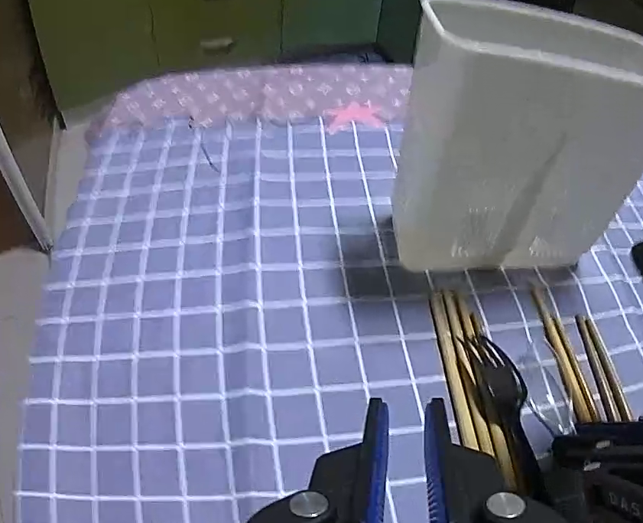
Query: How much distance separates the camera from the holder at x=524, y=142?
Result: 206 mm
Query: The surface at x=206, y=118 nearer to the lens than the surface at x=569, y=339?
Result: no
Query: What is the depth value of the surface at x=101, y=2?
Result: 1262 mm
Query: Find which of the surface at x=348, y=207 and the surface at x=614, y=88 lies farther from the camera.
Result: the surface at x=348, y=207
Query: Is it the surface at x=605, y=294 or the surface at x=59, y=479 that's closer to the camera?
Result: the surface at x=59, y=479
